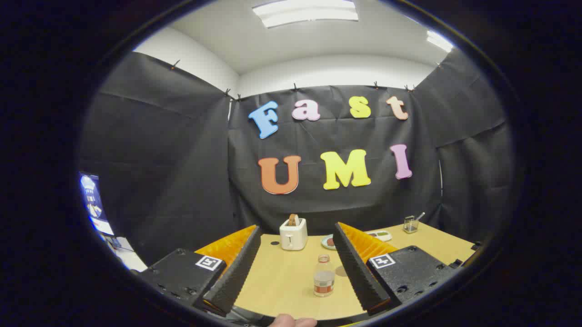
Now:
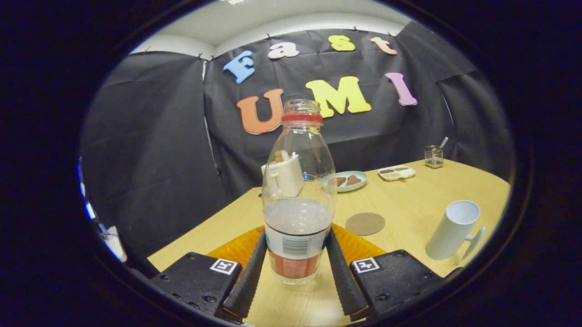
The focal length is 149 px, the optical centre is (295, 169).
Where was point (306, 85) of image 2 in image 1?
[321, 156]
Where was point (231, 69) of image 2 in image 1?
[256, 119]
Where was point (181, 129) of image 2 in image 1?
[206, 174]
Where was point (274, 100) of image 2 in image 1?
[292, 166]
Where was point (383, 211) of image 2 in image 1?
hidden
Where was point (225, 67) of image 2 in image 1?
[251, 115]
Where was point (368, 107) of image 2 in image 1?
[368, 181]
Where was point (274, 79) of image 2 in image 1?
[294, 143]
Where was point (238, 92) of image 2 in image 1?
[260, 148]
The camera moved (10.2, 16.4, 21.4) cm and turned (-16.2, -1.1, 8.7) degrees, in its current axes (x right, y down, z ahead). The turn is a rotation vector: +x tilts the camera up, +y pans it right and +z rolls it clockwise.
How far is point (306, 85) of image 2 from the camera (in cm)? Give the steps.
Match in image 1: (321, 156)
Lens distortion: too large to triangulate
Depth by eye ≈ 80.1 cm
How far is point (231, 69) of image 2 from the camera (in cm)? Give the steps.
Match in image 1: (256, 119)
Lens distortion: too large to triangulate
Depth by eye ≈ 87.4 cm
